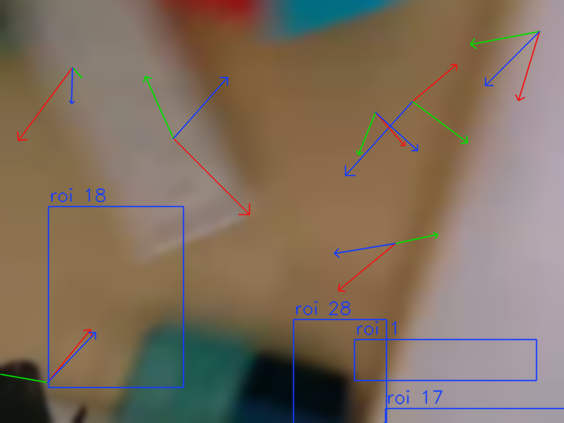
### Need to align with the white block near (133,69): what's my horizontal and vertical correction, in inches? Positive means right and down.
(-2.5, -0.6)

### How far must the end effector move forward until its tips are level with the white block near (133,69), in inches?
3.9

